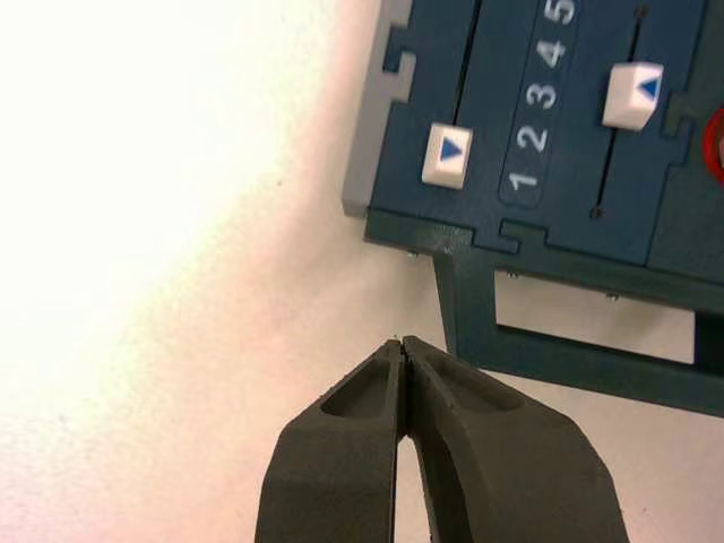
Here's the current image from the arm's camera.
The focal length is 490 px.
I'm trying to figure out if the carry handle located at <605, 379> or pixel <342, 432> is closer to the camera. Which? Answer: pixel <342, 432>
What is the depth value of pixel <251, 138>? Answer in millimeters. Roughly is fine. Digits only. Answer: 254
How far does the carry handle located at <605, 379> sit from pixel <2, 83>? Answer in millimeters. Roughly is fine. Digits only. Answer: 313
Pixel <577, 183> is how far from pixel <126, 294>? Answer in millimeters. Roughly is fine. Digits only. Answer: 221
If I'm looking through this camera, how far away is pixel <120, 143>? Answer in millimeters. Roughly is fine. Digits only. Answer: 254
